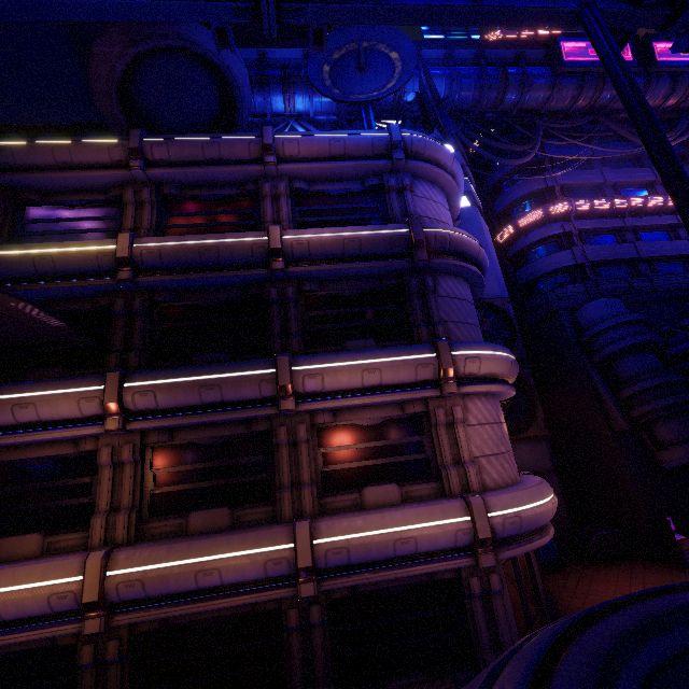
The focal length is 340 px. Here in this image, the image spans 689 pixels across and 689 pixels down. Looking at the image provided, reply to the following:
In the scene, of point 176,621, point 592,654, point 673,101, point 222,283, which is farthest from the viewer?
point 673,101

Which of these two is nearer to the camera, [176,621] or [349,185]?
[176,621]

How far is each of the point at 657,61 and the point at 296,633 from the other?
140ft

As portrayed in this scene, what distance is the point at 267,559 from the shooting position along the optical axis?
8727 mm

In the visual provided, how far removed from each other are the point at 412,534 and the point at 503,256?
94.7ft

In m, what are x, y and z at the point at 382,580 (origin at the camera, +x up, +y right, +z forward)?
(-6.70, 1.08, 9.77)

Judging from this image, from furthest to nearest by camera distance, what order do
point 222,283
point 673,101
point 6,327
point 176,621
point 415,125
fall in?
point 673,101 > point 415,125 > point 222,283 > point 176,621 > point 6,327

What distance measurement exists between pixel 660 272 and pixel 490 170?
17.0m

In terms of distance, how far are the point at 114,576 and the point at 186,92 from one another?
54.7ft

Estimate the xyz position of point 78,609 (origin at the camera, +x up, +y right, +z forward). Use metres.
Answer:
(-6.53, -6.56, 8.48)

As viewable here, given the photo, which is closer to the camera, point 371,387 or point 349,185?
point 371,387

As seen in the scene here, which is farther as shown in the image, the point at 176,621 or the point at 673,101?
the point at 673,101

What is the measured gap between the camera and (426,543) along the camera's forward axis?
9.19m

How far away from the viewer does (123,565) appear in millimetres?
8492

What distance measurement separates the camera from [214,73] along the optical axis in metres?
13.6

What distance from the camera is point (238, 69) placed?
13.4 m

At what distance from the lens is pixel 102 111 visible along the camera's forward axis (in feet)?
42.6

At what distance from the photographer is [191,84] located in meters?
13.6

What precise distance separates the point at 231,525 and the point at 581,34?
3910 cm

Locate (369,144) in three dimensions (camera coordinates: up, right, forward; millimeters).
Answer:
(7903, 1001, 13633)

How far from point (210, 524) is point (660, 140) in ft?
37.3

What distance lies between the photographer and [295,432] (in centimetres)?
1056

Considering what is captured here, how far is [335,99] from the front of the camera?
1491cm
